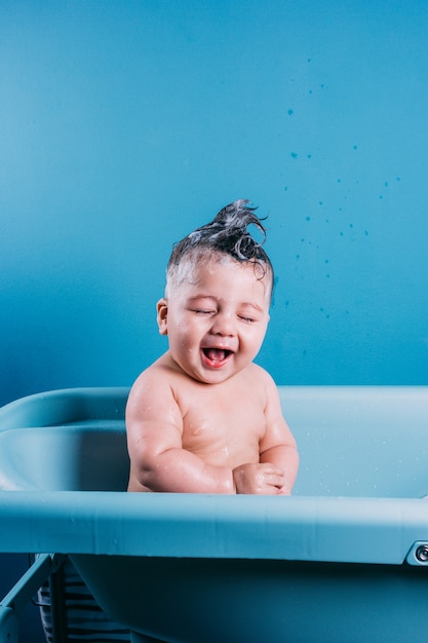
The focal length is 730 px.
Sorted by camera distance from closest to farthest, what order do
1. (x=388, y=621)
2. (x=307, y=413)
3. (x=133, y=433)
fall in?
(x=388, y=621), (x=133, y=433), (x=307, y=413)

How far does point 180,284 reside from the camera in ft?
3.47

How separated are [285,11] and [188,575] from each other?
1.10m

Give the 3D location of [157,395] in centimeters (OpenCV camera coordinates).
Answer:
(-8, 11, 104)

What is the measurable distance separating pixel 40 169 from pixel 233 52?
45 centimetres

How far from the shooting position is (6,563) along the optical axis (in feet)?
5.06

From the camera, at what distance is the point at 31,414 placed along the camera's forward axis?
4.13 feet

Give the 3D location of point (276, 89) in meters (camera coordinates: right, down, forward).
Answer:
(0.12, -0.46, 1.44)

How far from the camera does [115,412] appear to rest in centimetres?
129

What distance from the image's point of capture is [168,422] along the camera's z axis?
1.03 m

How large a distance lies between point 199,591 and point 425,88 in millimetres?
1066

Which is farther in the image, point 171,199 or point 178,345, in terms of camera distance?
point 171,199

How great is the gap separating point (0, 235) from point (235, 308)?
66 centimetres

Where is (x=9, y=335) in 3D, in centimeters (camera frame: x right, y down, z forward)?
(-42, 3, 148)

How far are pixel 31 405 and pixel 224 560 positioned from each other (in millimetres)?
609

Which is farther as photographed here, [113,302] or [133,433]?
[113,302]

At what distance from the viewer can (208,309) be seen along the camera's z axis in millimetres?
1028

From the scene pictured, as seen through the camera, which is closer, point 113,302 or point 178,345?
point 178,345

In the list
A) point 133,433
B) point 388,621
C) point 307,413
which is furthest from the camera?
point 307,413

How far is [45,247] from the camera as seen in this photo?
1.47 meters

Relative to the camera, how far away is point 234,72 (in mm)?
1444

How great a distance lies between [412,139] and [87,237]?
26.3 inches

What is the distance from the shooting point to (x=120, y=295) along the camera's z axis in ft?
4.81
